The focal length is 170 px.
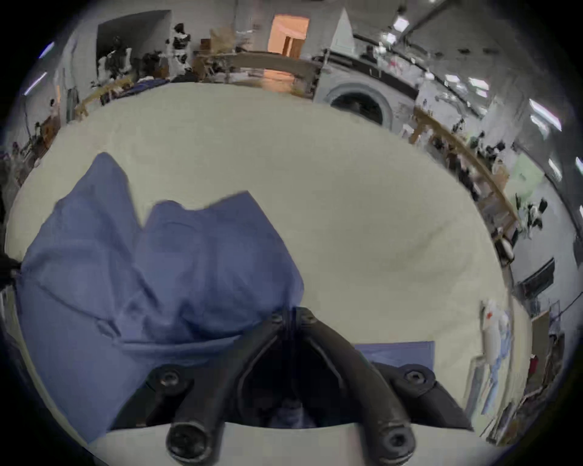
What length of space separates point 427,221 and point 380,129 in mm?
480

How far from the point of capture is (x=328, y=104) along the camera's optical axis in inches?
34.41

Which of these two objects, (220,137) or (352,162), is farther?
(352,162)

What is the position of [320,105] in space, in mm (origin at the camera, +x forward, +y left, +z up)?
(521, -106, 471)

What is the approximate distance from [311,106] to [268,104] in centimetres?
17.3

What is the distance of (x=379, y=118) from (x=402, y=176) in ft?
2.750

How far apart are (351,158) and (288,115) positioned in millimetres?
209

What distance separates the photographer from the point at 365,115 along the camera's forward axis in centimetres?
86.6

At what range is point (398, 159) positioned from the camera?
1.245 ft

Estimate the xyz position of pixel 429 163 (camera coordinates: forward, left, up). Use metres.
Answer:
(0.485, -0.525, 0.264)

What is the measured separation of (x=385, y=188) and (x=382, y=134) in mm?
382

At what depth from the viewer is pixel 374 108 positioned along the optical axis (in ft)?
2.622

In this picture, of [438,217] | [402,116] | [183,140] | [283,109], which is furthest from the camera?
[402,116]

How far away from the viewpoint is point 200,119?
0.921 feet

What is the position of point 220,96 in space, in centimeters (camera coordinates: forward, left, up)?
(40.6, 22.7, 43.6)

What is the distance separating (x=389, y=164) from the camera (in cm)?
33.3

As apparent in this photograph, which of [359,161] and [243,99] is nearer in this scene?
[359,161]

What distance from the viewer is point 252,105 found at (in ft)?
1.236

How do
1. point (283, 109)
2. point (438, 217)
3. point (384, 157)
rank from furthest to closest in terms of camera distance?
point (283, 109) → point (384, 157) → point (438, 217)

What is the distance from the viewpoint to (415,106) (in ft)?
2.165

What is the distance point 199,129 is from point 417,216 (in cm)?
42.6

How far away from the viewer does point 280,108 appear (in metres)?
0.397

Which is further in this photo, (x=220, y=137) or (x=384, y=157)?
(x=384, y=157)
